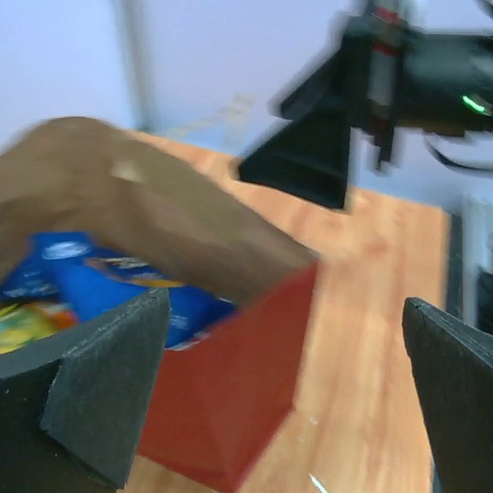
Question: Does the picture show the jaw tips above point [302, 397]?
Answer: yes

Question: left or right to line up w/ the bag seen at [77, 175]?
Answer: left

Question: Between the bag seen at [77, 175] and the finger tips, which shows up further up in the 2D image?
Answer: the bag seen at [77, 175]

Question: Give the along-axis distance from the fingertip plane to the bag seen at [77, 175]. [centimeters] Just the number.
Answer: 24.2

